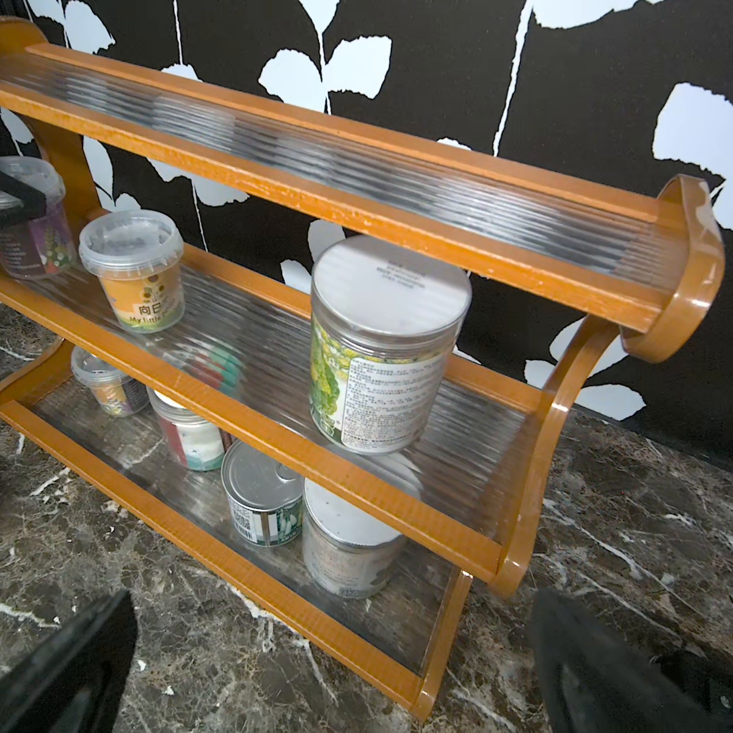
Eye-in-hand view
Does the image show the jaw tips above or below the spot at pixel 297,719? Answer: above
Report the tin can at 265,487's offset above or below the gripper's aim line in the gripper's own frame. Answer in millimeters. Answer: down by 135 mm
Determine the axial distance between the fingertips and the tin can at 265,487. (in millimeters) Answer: 197 mm
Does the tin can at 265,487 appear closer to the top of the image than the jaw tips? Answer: yes
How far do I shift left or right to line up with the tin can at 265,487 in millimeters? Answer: left by 52 mm
